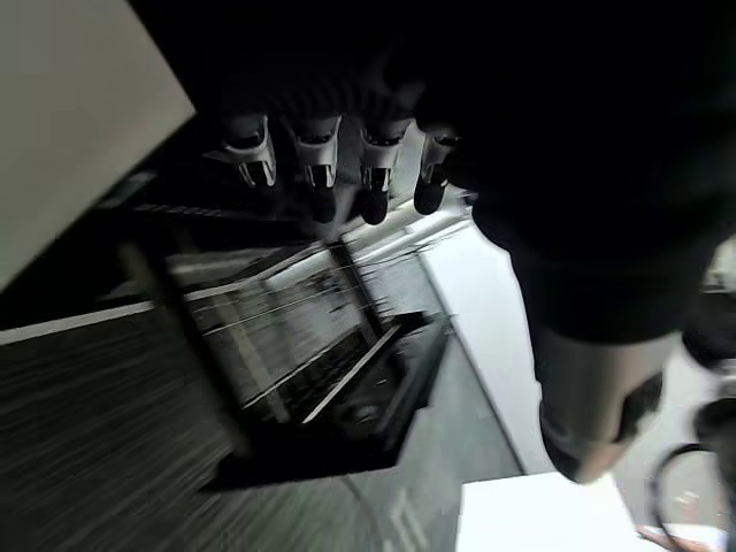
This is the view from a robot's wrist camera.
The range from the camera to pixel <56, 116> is seventeen centimetres.
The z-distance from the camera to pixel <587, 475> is thirteen centimetres.
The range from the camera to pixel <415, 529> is one hundred thirty-six centimetres.
